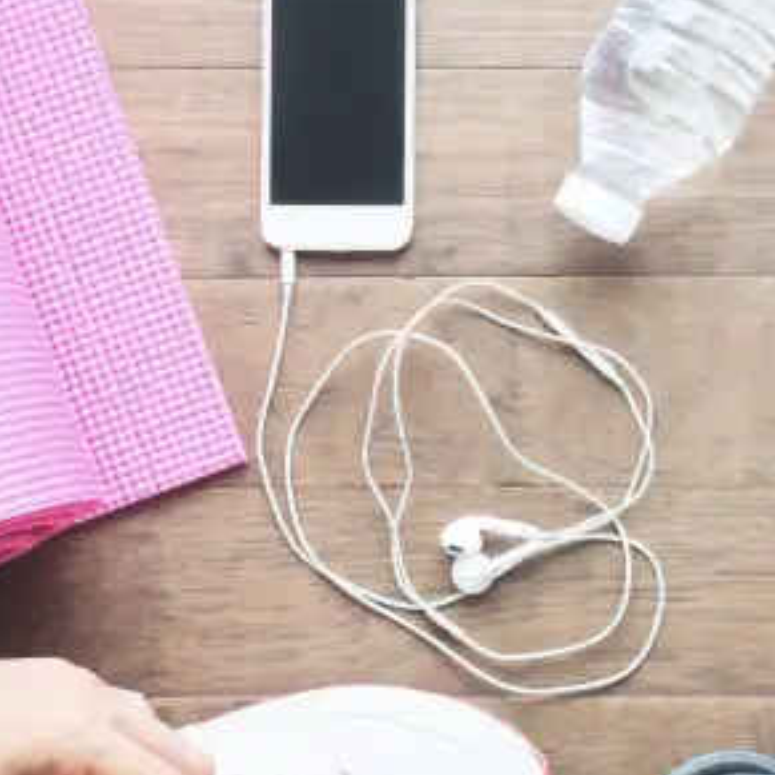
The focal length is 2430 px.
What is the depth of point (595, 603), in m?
0.96
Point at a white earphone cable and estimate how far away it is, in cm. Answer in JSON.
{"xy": [478, 565], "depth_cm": 94.6}
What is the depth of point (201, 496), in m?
0.96
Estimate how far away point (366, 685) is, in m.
0.94
